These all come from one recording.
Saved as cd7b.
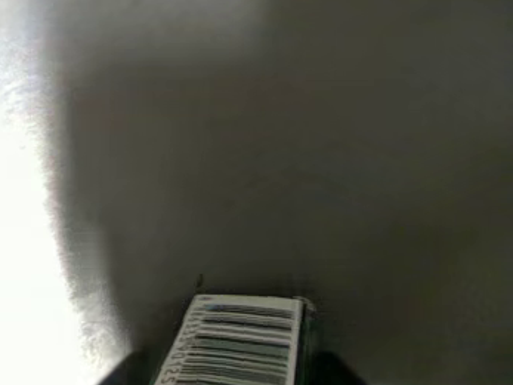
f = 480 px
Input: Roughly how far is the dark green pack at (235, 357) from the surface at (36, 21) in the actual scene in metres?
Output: 0.058 m.
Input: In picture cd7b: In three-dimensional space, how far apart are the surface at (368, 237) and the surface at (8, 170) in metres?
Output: 0.062 m.
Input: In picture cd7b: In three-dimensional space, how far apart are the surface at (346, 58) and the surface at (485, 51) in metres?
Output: 0.022 m.
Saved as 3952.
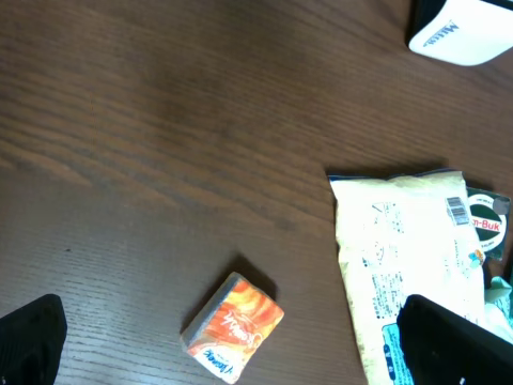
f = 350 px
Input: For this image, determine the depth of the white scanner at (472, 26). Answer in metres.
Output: 0.311 m.
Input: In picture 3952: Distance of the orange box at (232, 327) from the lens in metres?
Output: 0.274 m.
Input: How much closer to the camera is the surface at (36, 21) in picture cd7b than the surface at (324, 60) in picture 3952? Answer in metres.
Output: 0.260 m.
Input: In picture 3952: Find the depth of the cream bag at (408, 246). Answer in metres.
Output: 0.307 m.
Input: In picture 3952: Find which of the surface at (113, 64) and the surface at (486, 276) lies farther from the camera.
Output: The surface at (486, 276).
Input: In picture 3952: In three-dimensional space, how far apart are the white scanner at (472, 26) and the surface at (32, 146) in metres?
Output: 0.381 m.
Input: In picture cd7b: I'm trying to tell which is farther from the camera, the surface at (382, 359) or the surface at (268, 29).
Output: The surface at (382, 359).
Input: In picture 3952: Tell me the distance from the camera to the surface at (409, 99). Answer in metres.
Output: 0.355 m.
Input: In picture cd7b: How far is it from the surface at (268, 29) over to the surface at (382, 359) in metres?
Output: 0.065 m.
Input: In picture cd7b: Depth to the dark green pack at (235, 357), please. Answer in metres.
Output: 0.071 m.
